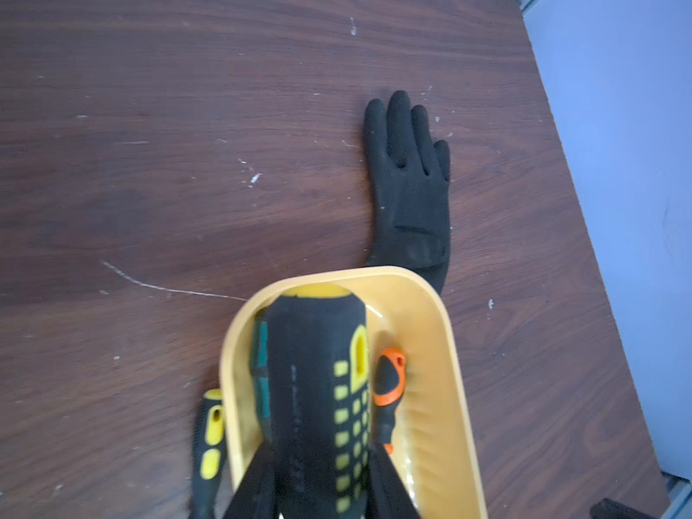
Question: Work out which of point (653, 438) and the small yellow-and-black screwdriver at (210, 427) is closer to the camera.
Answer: small yellow-and-black screwdriver at (210, 427)

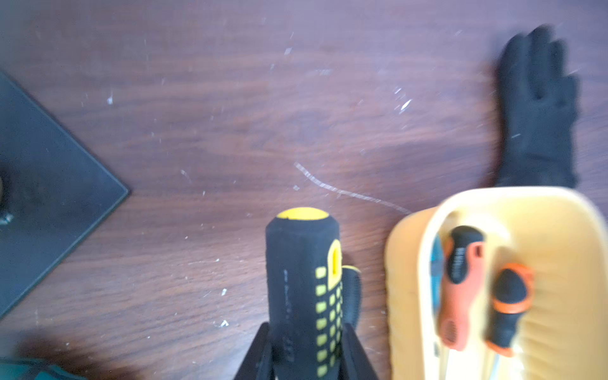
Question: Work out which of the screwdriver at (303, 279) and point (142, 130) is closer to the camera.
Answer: screwdriver at (303, 279)

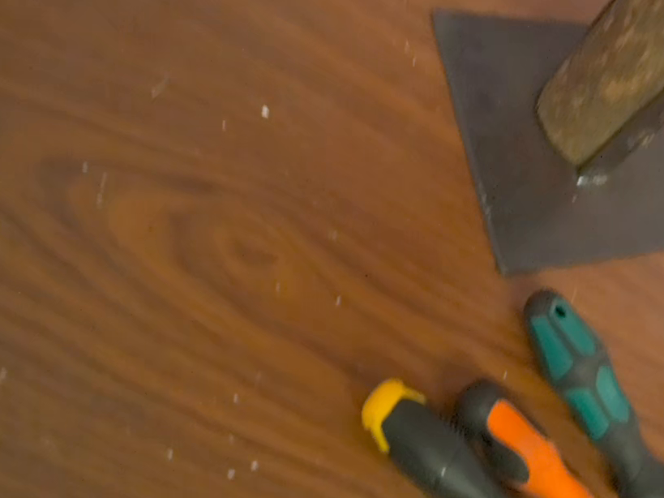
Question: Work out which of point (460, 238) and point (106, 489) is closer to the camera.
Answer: point (106, 489)

